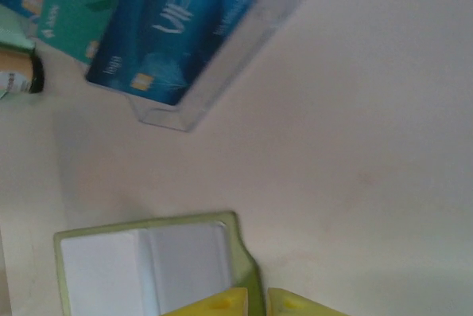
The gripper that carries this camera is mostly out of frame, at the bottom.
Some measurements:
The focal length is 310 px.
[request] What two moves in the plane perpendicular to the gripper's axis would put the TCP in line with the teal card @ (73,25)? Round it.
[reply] It's 9 centimeters left and 8 centimeters up in the gripper's frame.
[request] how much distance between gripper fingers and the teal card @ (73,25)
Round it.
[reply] Distance is 15 centimeters.
